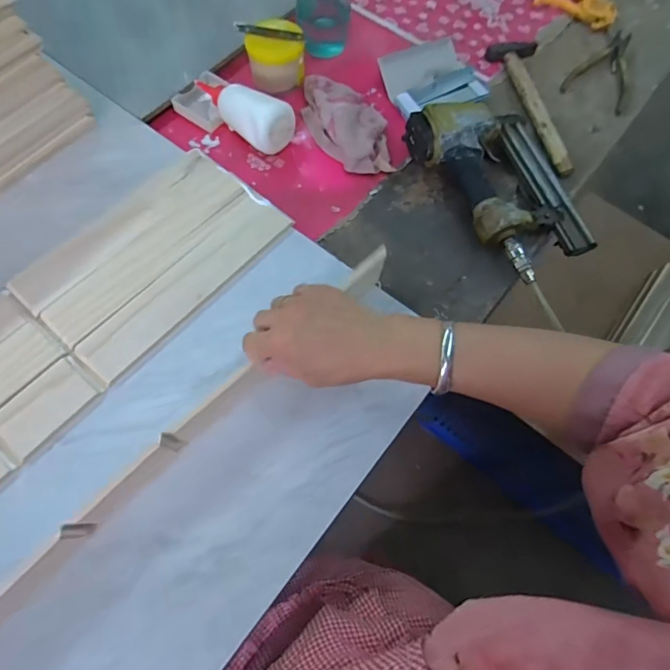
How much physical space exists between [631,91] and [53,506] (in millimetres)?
891

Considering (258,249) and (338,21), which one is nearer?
(258,249)

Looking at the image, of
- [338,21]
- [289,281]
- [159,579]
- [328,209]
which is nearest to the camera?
[159,579]

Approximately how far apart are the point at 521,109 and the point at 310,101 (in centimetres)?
30.2

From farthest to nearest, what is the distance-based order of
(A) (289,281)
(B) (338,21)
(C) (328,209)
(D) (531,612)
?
(B) (338,21) → (C) (328,209) → (A) (289,281) → (D) (531,612)

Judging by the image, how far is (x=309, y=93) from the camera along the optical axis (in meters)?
0.65

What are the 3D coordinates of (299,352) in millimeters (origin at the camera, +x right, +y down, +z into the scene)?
(-29, 14, 375)

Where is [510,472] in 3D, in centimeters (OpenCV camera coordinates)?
(39.7, 31.2, 103.5)

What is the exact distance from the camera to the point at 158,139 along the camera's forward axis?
595 mm

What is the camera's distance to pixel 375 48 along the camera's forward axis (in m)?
0.70

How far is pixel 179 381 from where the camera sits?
1.540 feet

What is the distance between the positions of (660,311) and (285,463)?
55.4 cm

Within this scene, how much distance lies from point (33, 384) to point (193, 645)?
11.42 inches

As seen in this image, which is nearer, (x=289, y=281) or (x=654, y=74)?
(x=289, y=281)

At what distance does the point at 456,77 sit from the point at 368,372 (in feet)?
1.66

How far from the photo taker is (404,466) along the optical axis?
3.650 feet

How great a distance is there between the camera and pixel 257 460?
0.44m

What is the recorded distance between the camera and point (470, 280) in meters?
0.54

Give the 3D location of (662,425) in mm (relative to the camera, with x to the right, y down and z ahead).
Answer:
(182, 50, 255)

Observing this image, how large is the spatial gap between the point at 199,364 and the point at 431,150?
1.235ft

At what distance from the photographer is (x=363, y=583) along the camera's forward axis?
1.554ft

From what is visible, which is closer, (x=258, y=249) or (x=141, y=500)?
(x=141, y=500)

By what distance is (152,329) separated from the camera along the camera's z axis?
0.49m
